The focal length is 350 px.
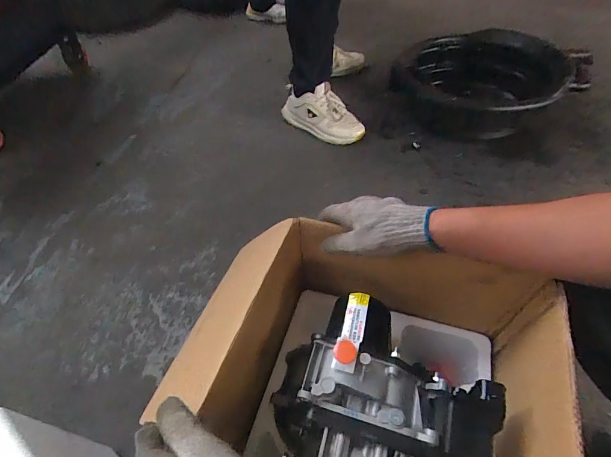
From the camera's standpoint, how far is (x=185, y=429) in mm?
273

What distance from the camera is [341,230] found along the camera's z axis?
46.4 centimetres

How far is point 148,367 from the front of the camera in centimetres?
63.9

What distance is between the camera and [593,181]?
90.8cm

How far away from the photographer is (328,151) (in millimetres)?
1065

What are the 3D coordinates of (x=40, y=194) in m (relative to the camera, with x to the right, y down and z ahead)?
(-0.950, -0.121, 1.176)

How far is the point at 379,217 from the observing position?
15.93 inches

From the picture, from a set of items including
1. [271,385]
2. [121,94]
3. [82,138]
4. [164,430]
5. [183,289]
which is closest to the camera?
[164,430]

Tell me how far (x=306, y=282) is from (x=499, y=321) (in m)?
0.275

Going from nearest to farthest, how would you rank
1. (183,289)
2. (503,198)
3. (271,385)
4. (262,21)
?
(271,385) < (183,289) < (503,198) < (262,21)

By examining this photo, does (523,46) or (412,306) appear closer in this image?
(412,306)

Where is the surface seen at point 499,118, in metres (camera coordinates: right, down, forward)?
(0.570, -0.325, 1.077)

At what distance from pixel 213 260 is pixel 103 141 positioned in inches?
30.95

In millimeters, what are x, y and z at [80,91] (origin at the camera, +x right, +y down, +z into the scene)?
(-897, -543, 1328)

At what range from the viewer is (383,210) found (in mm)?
410

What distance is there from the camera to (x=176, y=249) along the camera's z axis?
2.834 feet

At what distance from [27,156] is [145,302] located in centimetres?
86.6

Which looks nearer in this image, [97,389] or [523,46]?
[97,389]

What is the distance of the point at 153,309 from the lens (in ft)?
2.360

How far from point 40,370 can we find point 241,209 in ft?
1.797

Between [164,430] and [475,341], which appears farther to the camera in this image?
[475,341]

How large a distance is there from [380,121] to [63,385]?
106.7 centimetres

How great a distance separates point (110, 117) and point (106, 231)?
2.233ft
